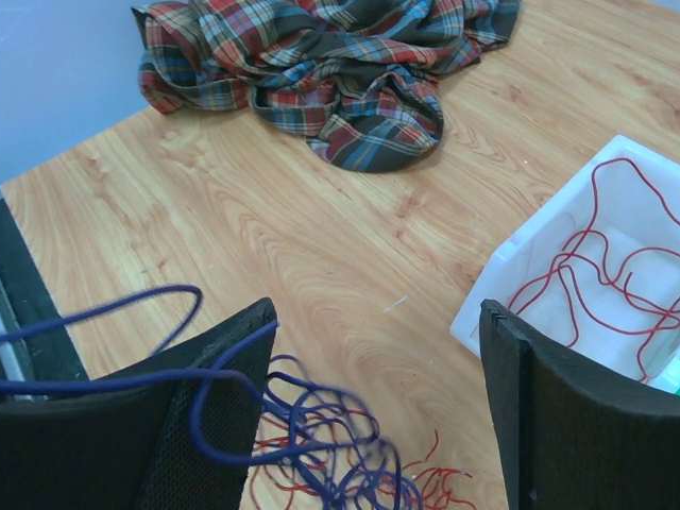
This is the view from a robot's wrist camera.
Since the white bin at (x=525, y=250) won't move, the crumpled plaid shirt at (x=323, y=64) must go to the right in the image to meet it.
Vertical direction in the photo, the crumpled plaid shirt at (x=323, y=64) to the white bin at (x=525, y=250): down.
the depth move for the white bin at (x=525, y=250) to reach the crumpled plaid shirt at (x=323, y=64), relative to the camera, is farther
